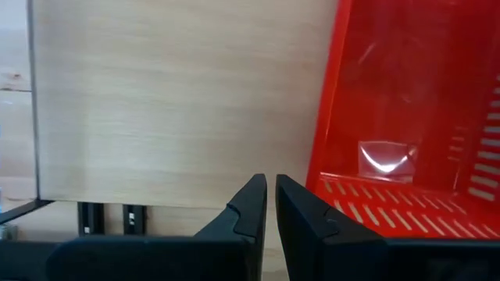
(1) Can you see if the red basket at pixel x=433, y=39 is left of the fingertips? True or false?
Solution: false
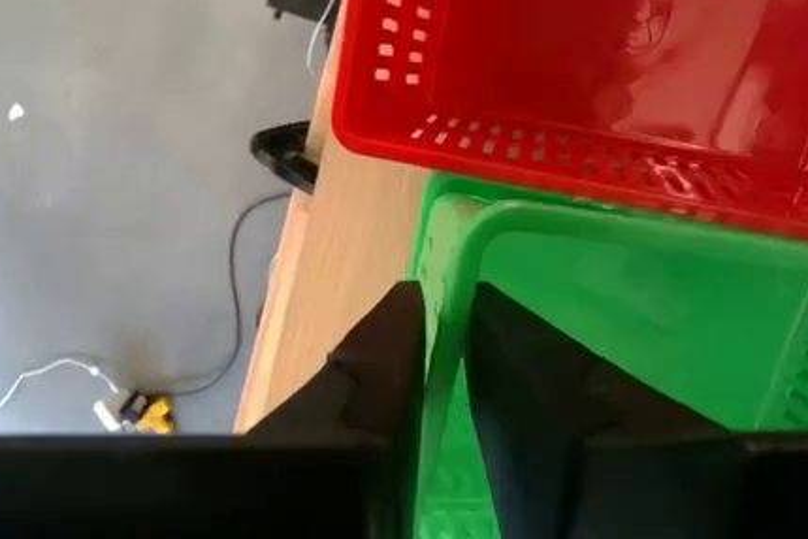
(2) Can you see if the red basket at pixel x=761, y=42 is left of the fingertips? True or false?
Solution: false
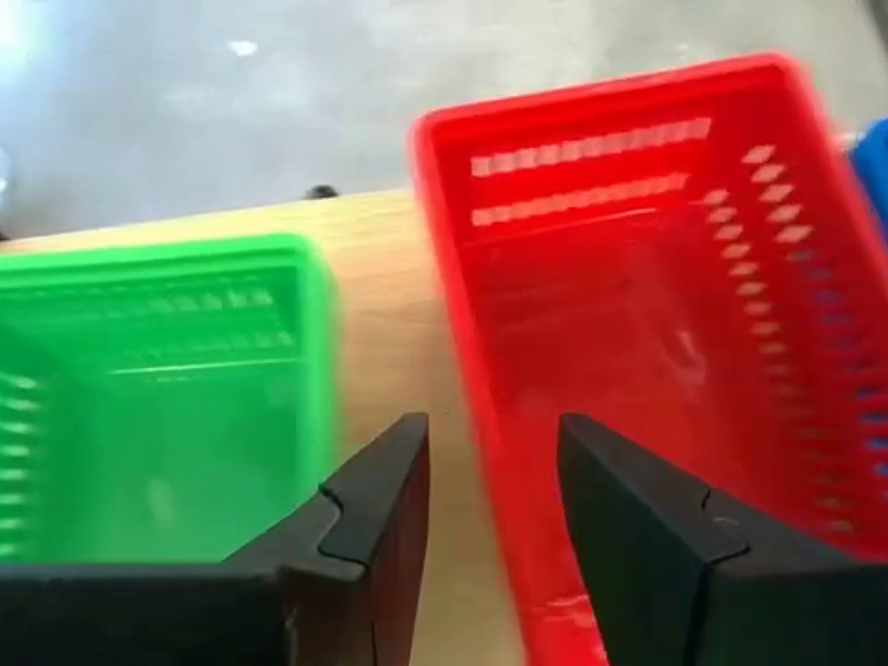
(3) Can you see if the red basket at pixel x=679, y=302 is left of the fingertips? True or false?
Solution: false
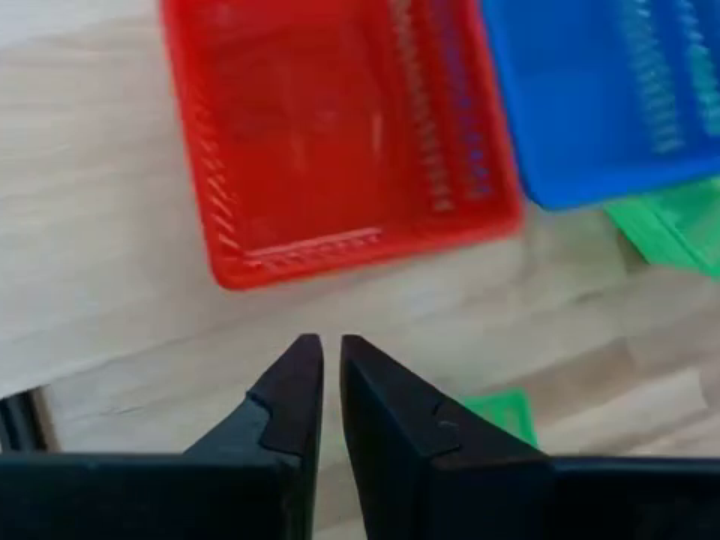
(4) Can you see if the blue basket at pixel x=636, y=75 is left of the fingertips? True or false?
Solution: false
